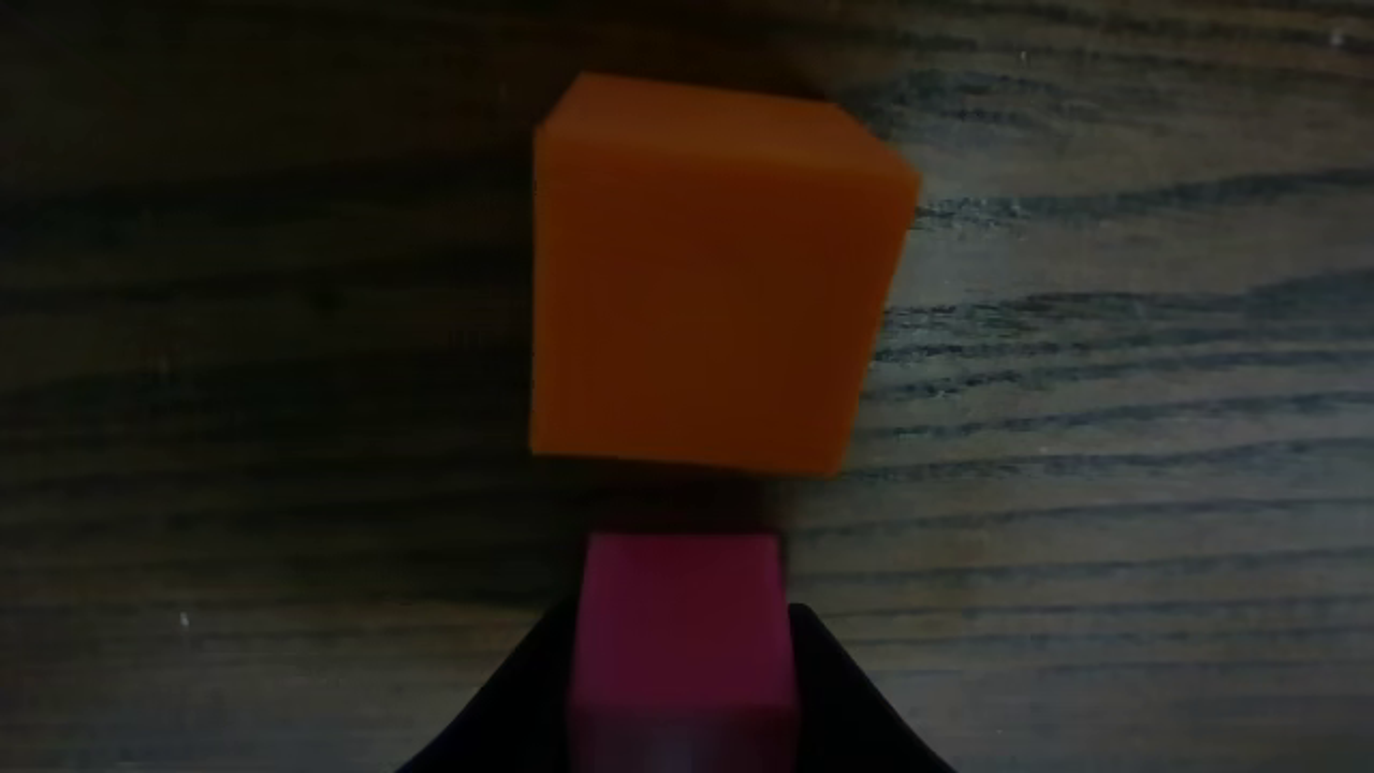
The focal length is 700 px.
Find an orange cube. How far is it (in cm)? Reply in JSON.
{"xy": [726, 200], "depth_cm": 4.3}
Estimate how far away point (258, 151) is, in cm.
6.9
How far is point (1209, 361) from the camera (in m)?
0.08
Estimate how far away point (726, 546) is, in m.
0.09
